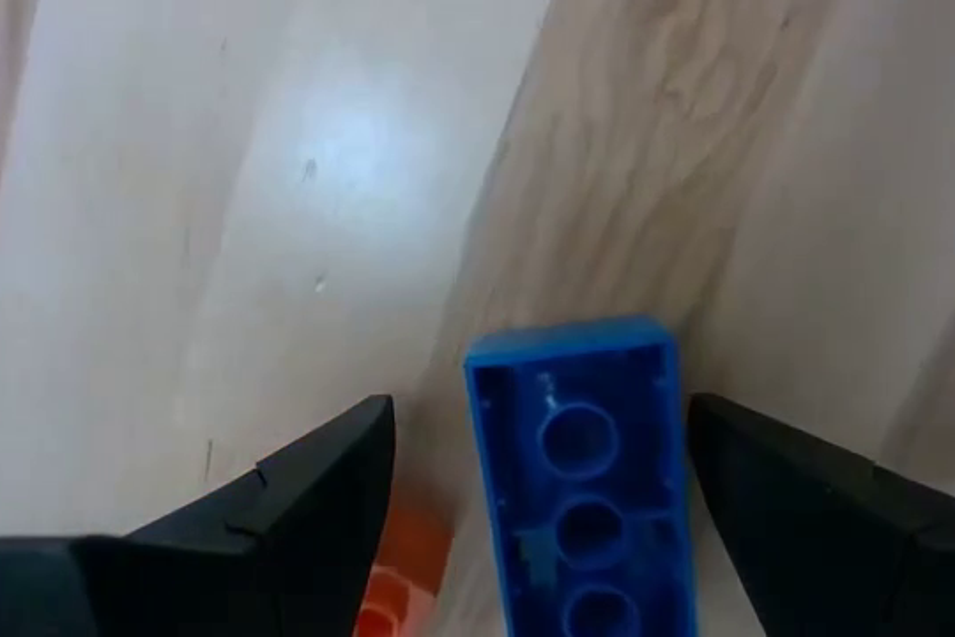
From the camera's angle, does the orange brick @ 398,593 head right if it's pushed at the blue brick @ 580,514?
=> yes
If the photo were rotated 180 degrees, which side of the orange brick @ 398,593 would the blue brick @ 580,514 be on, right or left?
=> left
